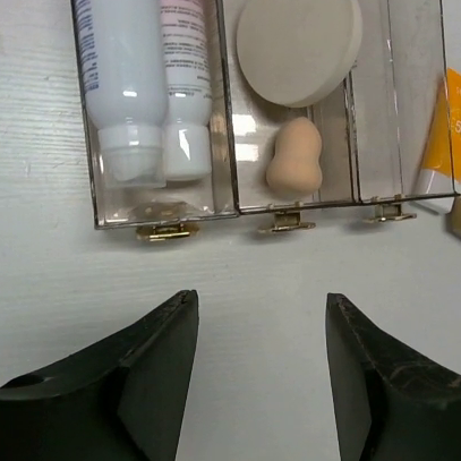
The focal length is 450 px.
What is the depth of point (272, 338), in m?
0.34
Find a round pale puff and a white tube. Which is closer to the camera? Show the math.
Round pale puff: at (300, 22), depth ≈ 27.7 cm
White tube: at (117, 7), depth ≈ 22.1 cm
Compare the depths: 22.1 < 27.7
Closer to the camera: white tube
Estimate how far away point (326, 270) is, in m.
0.35
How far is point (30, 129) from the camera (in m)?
0.28
